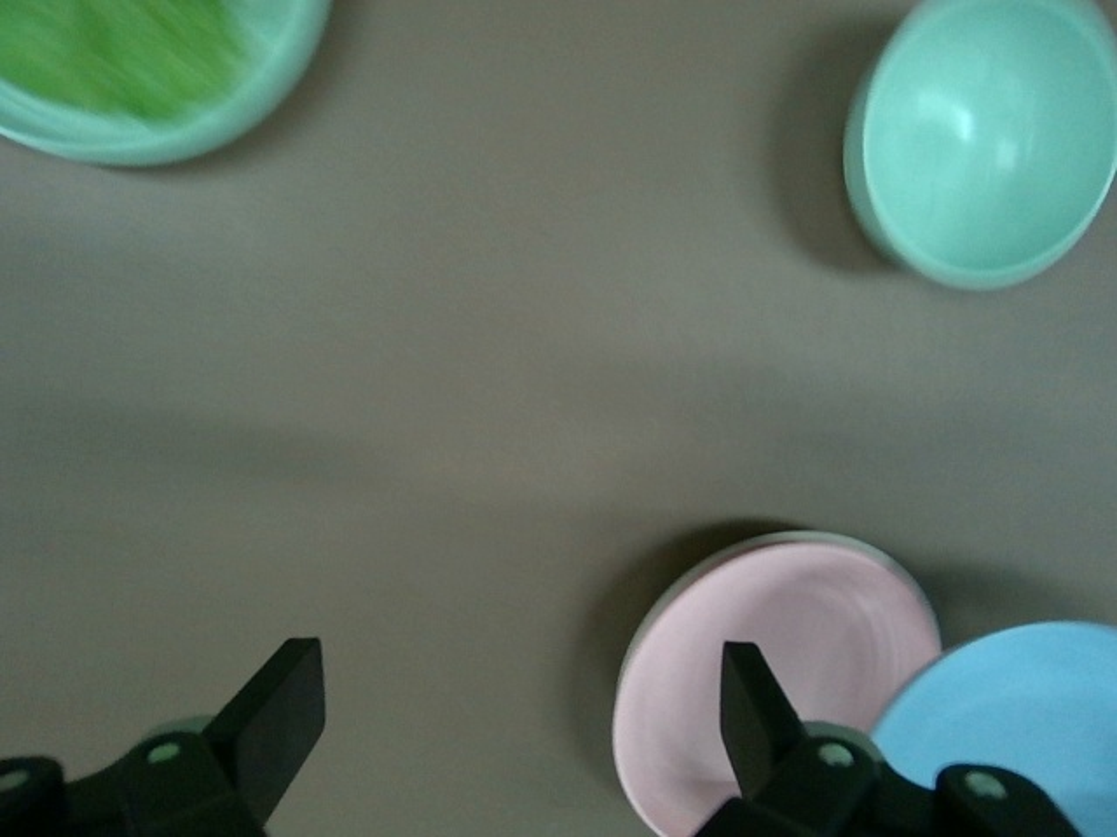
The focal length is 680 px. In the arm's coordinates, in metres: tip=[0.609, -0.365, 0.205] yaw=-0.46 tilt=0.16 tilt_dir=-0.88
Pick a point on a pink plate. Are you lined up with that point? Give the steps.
Pink plate: at (794, 672)
Where the gripper would land: (490, 485)
Offset right in the picture ≈ 0.168 m
Offset up in the picture ≈ -0.113 m
Picture right, in the arm's axes = (cos(yaw), sin(yaw)) = (cos(-0.46), sin(-0.46)) = (0.896, -0.444)
Picture up, in the arm's axes = (-sin(yaw), cos(yaw)) = (0.444, 0.896)
Move = offset right · picture right + offset up · picture up = 0.168 · (0.896, -0.444) + (-0.113) · (0.444, 0.896) = (0.100, -0.176) m
New position = tip + move = (0.609, -0.365) + (0.100, -0.176) = (0.709, -0.541) m
Length of the move = √(0.100² + (-0.176)²) = 0.202 m
Lined up (within 0.02 m)? 0.202 ≥ 0.02, so no
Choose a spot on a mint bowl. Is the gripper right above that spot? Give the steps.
Mint bowl: at (985, 140)
Where the gripper would land: (490, 485)
Offset right in the picture ≈ 0.264 m
Offset up in the picture ≈ 0.179 m
Picture right, in the arm's axes = (cos(yaw), sin(yaw)) = (cos(-0.46), sin(-0.46)) = (0.896, -0.444)
Picture up, in the arm's axes = (-sin(yaw), cos(yaw)) = (0.444, 0.896)
Move = offset right · picture right + offset up · picture up = 0.264 · (0.896, -0.444) + 0.179 · (0.444, 0.896) = (0.316, 0.043) m
New position = tip + move = (0.609, -0.365) + (0.316, 0.043) = (0.925, -0.322) m
Length of the move = √(0.316² + 0.043²) = 0.319 m
Lined up (within 0.02 m)? 0.319 ≥ 0.02, so no
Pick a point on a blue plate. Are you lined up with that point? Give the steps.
Blue plate: at (1030, 715)
Where the gripper would land: (490, 485)
Offset right in the picture ≈ 0.274 m
Offset up in the picture ≈ -0.120 m
Picture right, in the arm's axes = (cos(yaw), sin(yaw)) = (cos(-0.46), sin(-0.46)) = (0.896, -0.444)
Picture up, in the arm's axes = (-sin(yaw), cos(yaw)) = (0.444, 0.896)
Move = offset right · picture right + offset up · picture up = 0.274 · (0.896, -0.444) + (-0.120) · (0.444, 0.896) = (0.192, -0.229) m
New position = tip + move = (0.609, -0.365) + (0.192, -0.229) = (0.801, -0.594) m
Length of the move = √(0.192² + (-0.229)²) = 0.299 m
Lined up (within 0.02 m)? 0.299 ≥ 0.02, so no
